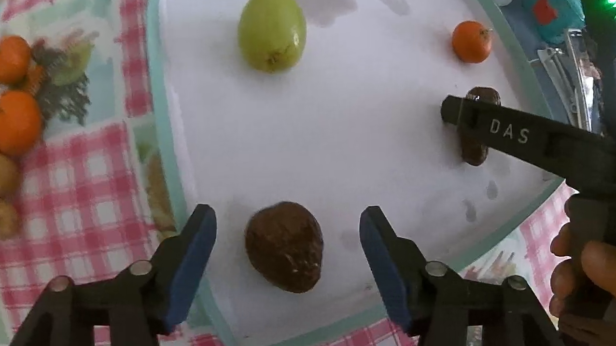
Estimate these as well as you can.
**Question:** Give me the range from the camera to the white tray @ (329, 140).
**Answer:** 6.6 inches.

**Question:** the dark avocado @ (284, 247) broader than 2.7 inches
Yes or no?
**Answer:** No.

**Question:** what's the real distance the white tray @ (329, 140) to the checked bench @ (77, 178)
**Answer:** 5.8 inches.

